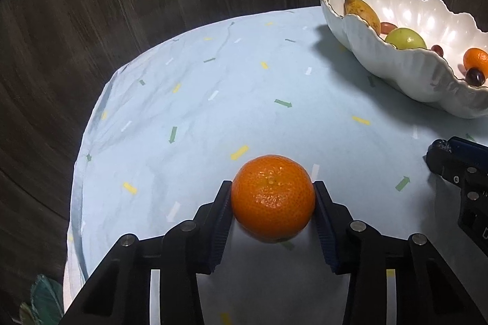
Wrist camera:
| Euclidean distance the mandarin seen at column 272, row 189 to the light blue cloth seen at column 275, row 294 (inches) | 2.4 |
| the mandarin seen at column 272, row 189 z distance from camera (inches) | 3.7 |
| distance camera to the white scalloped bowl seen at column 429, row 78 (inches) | 4.4 |
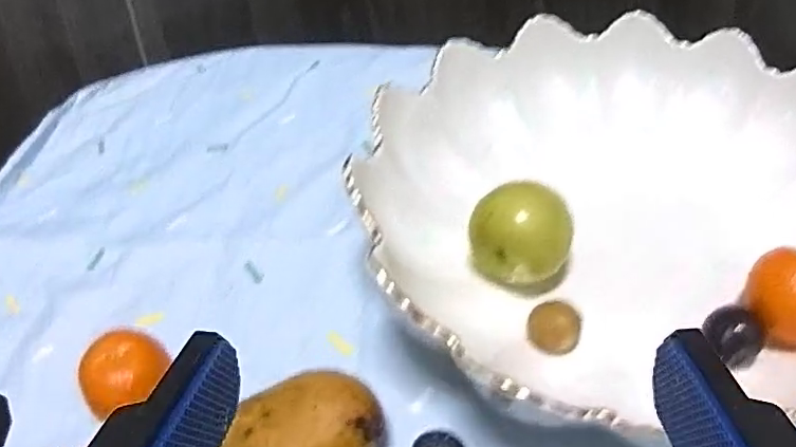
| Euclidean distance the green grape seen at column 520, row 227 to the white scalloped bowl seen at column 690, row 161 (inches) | 5.7 |
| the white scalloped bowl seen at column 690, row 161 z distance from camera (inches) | 14.5 |
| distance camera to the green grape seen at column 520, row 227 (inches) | 11.1 |
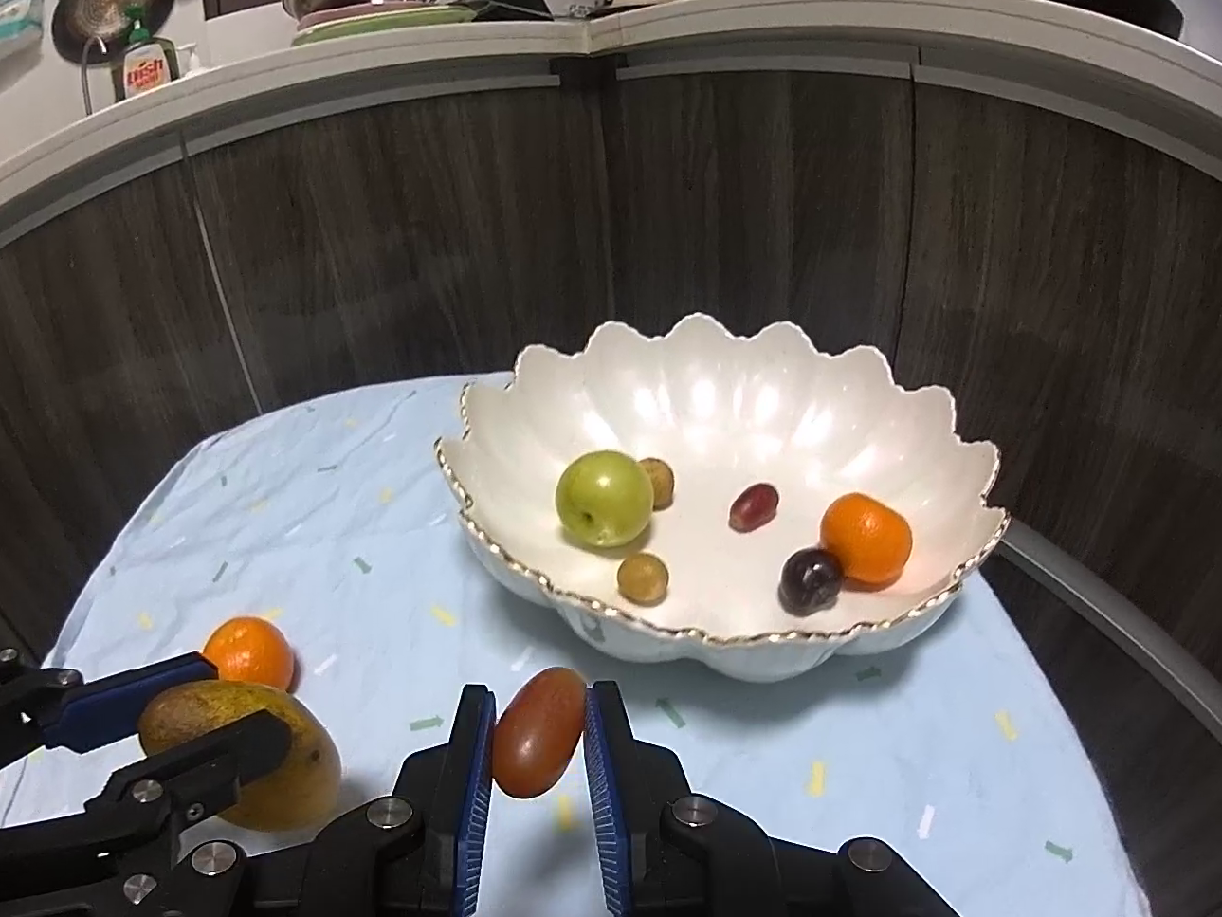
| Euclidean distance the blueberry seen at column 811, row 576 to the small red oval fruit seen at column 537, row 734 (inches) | 7.0 |
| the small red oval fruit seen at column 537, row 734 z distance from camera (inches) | 4.2 |
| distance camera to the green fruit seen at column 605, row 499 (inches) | 10.6 |
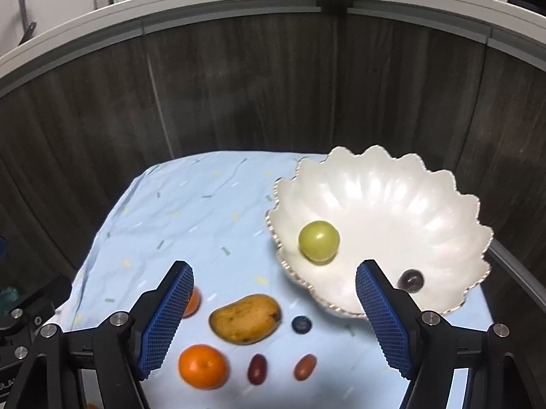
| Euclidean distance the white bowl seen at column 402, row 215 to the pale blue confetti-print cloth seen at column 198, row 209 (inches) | 12.2 |
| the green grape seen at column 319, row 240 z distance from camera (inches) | 11.4 |
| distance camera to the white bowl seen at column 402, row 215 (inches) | 14.4 |
